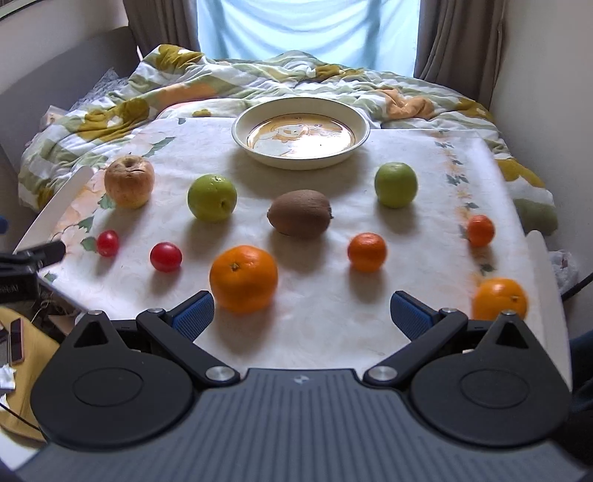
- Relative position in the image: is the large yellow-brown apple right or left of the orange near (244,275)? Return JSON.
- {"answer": "left"}
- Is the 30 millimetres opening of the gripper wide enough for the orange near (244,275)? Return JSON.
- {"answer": false}
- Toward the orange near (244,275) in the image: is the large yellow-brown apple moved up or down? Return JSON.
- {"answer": "down"}
